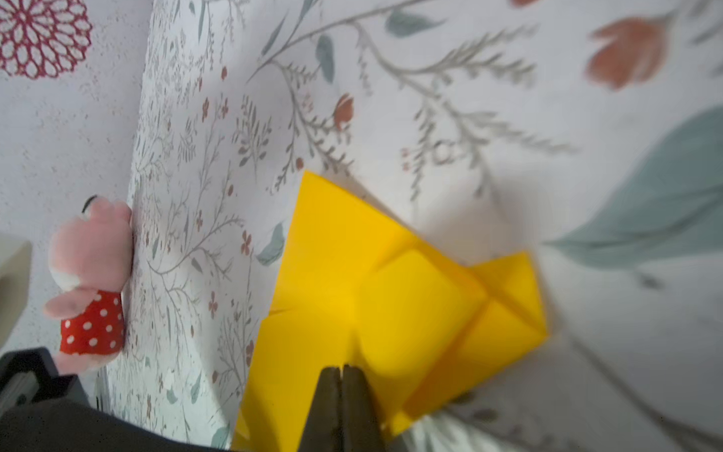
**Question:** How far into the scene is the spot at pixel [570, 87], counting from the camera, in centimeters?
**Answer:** 6.3 centimeters

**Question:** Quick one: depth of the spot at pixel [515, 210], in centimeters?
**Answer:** 7.0 centimeters

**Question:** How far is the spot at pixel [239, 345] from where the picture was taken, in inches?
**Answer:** 6.6 inches

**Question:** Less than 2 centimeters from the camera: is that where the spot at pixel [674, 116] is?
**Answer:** no

